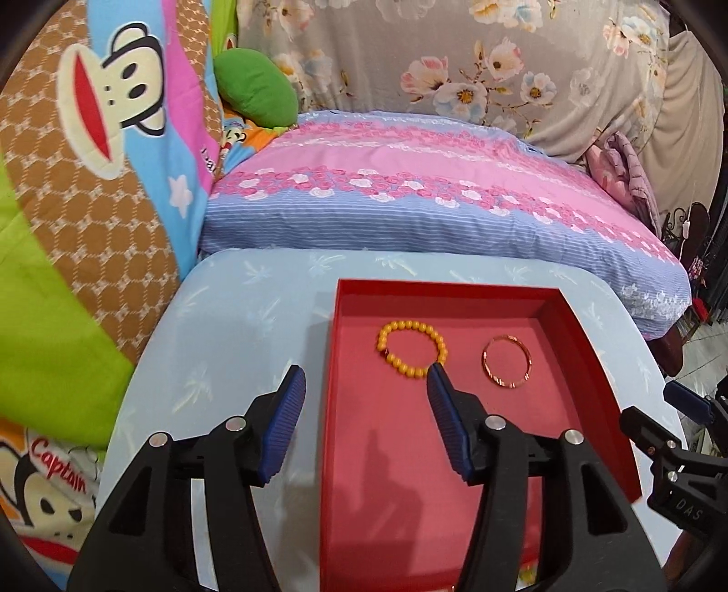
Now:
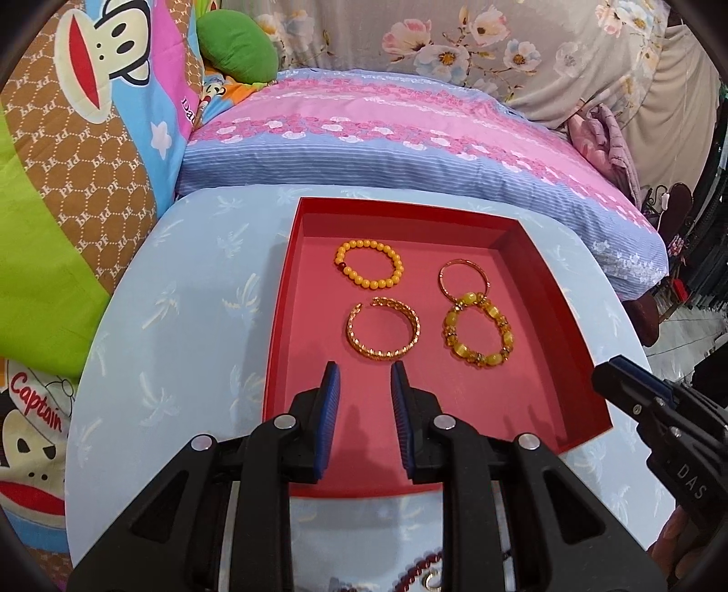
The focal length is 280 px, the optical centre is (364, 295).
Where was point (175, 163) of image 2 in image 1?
[197, 221]
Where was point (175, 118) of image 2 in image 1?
[195, 170]
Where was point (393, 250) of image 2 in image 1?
[436, 331]
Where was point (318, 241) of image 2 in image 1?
[358, 322]
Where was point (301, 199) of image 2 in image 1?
[340, 281]
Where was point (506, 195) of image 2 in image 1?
[539, 250]
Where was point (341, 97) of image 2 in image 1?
[364, 144]
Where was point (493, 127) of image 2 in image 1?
[517, 169]
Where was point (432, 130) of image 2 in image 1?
[461, 180]
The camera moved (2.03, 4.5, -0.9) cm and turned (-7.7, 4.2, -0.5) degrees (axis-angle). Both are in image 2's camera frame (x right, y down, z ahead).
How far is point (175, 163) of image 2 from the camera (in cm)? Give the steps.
In image 1: (197, 221)
Lens distortion: too large to triangulate
Estimated depth ≈ 32.3 cm
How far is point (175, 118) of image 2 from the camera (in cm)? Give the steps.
In image 1: (195, 170)
Lens distortion: too large to triangulate
Estimated depth ≈ 30.0 cm
